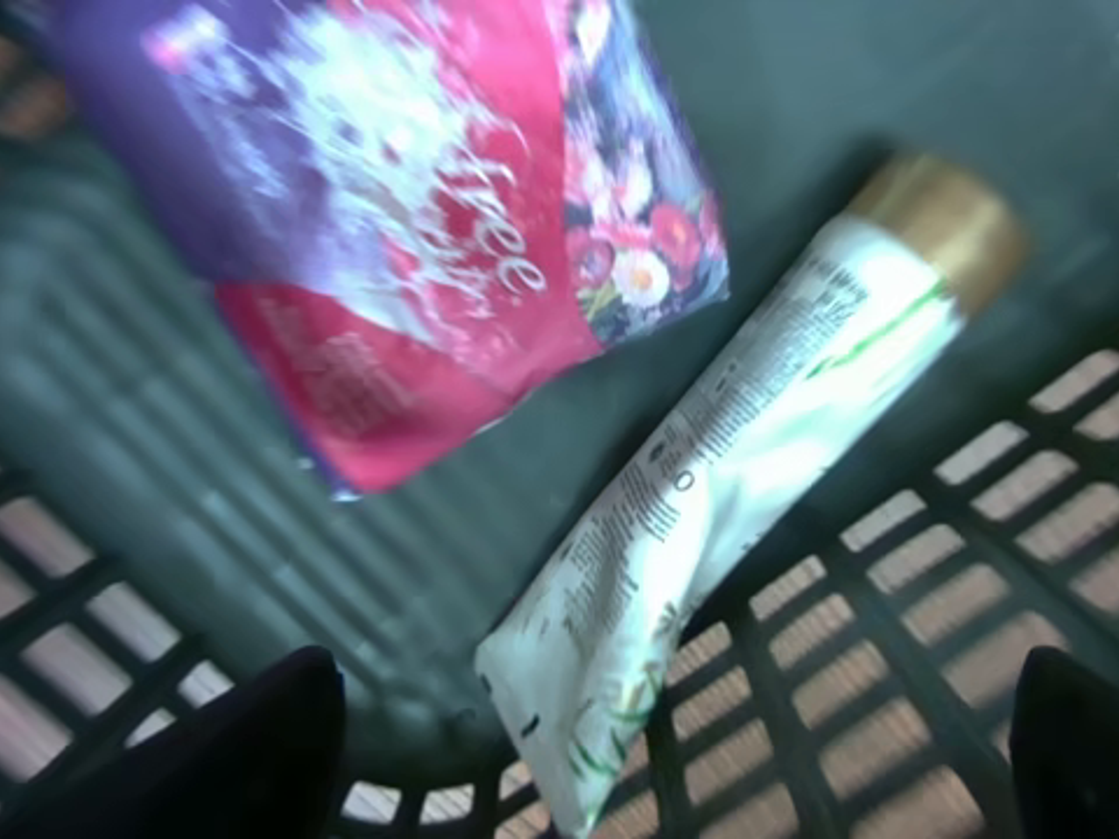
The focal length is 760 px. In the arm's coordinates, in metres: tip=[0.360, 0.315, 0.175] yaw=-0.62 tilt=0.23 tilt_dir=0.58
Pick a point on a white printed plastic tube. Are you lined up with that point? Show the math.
White printed plastic tube: at (856, 322)
Going straight down, the gripper lands at: (619, 415)
Gap right in the picture: about 0.061 m
Gap up in the picture: about 0.035 m
Picture right, in the arm's axes = (cos(yaw), sin(yaw)) = (cos(-0.62), sin(-0.62)) = (0.814, -0.581)
Picture up, in the arm's axes = (-sin(yaw), cos(yaw)) = (0.581, 0.814)
Move = gap right * picture right + gap up * picture up = 0.061 * (0.814, -0.581) + 0.035 * (0.581, 0.814) = (0.070, -0.007) m
New position = tip + move = (0.360, 0.315) + (0.070, -0.007) = (0.430, 0.308) m
Distance to move = sqrt(0.070^2 + (-0.007)^2) = 0.070 m
Lined up (within 0.02 m)? 0.070 >= 0.02, so no
